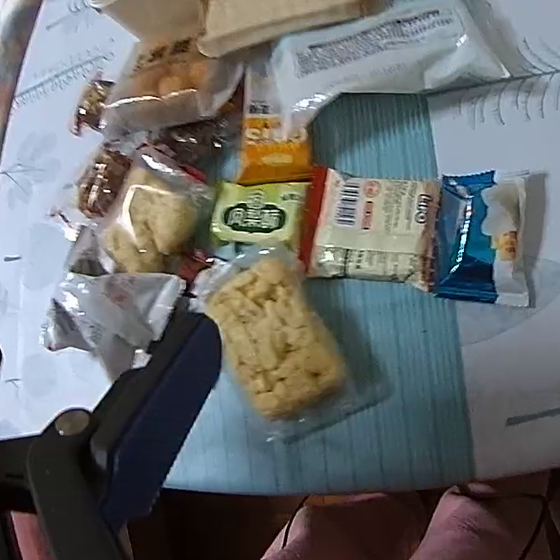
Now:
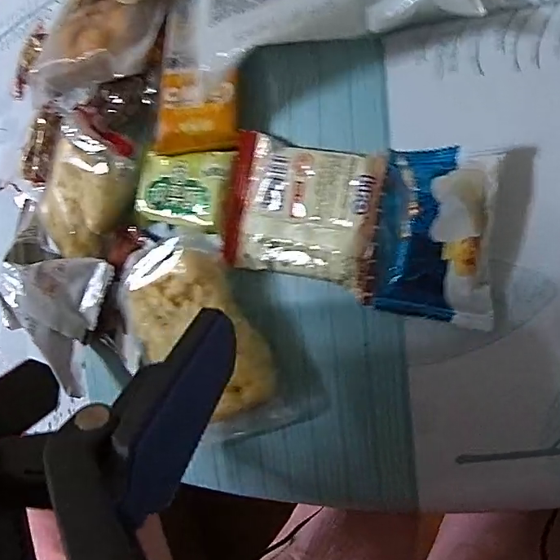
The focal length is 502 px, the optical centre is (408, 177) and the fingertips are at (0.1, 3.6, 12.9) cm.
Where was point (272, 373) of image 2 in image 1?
[343, 361]
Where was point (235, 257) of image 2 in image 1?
[309, 267]
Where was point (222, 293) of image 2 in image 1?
[300, 295]
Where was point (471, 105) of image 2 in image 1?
[497, 143]
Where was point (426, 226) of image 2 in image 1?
[478, 224]
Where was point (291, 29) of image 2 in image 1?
[370, 83]
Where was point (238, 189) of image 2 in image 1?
[313, 210]
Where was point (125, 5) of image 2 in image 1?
[209, 58]
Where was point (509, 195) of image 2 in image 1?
[531, 205]
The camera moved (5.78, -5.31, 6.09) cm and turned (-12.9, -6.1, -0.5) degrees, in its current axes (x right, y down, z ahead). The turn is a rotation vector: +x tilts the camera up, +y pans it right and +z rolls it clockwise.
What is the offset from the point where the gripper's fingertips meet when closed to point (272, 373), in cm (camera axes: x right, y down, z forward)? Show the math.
In image 1: (343, 361)
Lens distortion: noticeable, but triangulation still works here
With the camera's turn undone = (343, 361) rotated by (12.9, 6.1, 0.5) degrees = (398, 239)
Shift in y = 239 - 373 = -134 px
Pixels from centre = 239 - 177 = 62 px
Depth = (focal length * move down - pixels from centre * move ahead) / shift = (502 * (-5.31) - 62 * 6.09) / (-134) = (-2665.62 - 377.58) / (-134) = -3043.2 / (-134) = 22.7 cm
Right of the camera ≈ -6.7 cm
Down from the camera ≈ 9.7 cm
Offset = (right, down, depth) - fingertips = (-6.7, 9.7, 22.7) - (0.1, 3.6, 12.9) = (-6.8, 6.1, 9.8) cm
Between the fingers? no
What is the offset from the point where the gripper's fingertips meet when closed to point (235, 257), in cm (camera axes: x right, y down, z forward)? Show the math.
In image 1: (309, 267)
Lens distortion: small
With the camera's turn undone = (309, 267) rotated by (12.9, 6.1, 0.5) degrees = (365, 152)
Shift in x = 365 - 235 = 130 px
Pixels from centre = 365 - 408 = -43 px
Depth = (focal length * move right - pixels from centre * move ahead) / shift = (502 * 5.78 - (-43) * 6.09) / 130 = (2901.56 - (-261.87)) / 130 = 3163.43 / 130 = 24.3 cm
Right of the camera ≈ -8.9 cm
Down from the camera ≈ 4.1 cm
Offset = (right, down, depth) - fingertips = (-8.9, 4.1, 24.3) - (0.1, 3.6, 12.9) = (-9.0, 0.5, 11.4) cm
Between the fingers? no
